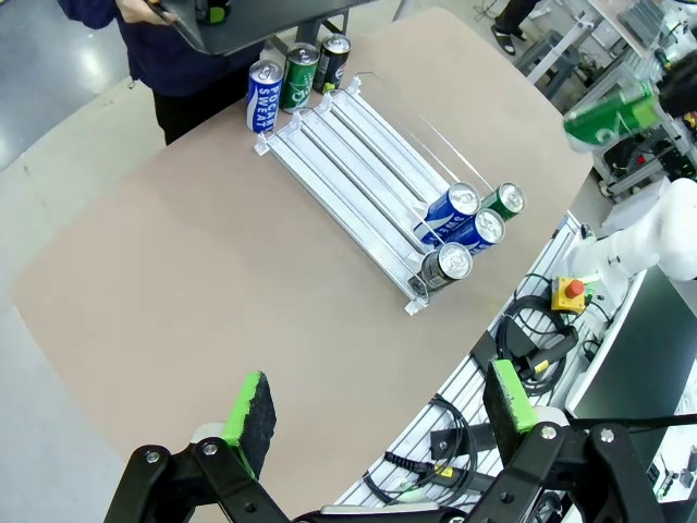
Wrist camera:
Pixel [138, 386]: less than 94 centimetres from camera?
Yes
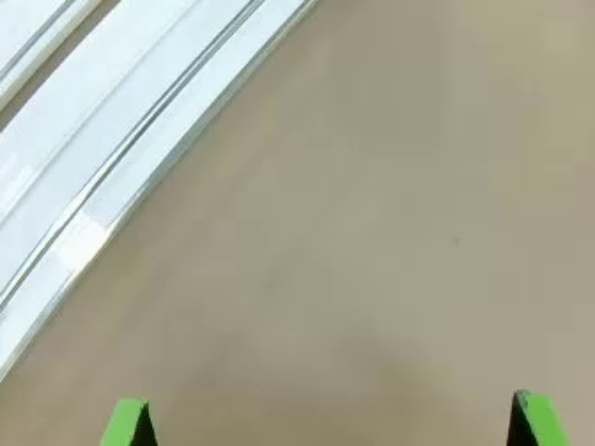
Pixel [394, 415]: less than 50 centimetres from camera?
Yes
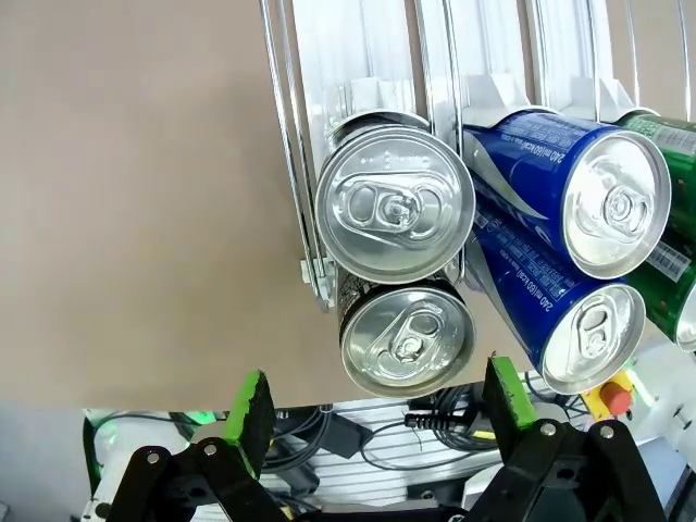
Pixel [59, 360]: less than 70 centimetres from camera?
Yes
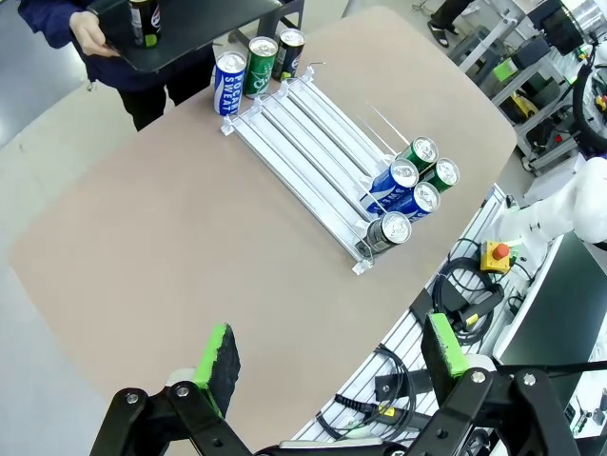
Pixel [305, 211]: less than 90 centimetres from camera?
Yes
